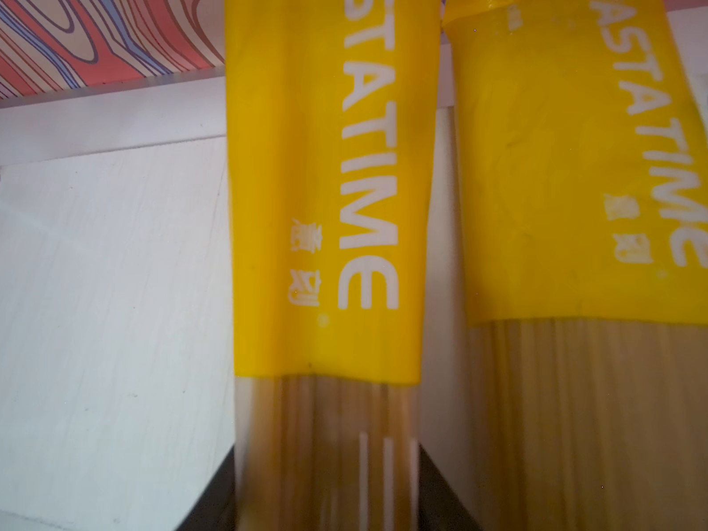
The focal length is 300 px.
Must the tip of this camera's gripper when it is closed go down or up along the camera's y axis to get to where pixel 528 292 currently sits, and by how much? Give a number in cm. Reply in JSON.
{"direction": "up", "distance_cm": 4.2}

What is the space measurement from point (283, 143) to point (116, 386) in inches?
5.63

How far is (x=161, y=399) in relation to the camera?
132mm

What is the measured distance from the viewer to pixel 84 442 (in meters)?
0.13

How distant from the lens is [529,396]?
0.10m

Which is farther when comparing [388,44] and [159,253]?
[159,253]

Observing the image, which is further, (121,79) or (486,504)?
(121,79)

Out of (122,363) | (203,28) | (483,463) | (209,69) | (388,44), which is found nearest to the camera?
(388,44)

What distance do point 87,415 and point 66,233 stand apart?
0.11 metres

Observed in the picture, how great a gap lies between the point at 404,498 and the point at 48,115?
1.693ft

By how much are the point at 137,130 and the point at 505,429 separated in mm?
389

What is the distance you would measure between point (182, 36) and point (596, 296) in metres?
0.41

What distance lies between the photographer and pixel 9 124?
1.092 ft

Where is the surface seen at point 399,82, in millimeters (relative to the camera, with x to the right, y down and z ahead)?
(12, -48, 86)

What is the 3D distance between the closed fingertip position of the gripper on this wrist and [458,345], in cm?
6.5

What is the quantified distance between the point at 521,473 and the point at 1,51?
2.032 feet

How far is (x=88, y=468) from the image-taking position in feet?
0.41

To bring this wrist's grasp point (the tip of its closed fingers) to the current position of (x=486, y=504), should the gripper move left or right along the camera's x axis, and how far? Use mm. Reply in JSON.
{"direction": "right", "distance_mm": 55}

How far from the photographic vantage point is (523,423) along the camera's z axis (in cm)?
9.5

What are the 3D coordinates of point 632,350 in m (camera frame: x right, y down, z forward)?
(0.075, 0.022, 0.091)

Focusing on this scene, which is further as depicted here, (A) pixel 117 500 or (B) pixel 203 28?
(B) pixel 203 28

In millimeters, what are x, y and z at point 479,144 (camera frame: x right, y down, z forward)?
(51, -47, 131)

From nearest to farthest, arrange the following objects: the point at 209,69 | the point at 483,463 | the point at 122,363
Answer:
the point at 483,463
the point at 122,363
the point at 209,69

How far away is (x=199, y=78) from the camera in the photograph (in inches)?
12.83

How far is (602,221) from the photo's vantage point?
0.10m

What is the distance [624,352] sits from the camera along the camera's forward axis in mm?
91

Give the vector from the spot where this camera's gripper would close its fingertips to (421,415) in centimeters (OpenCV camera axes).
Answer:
(3.7, 0.4, 2.4)
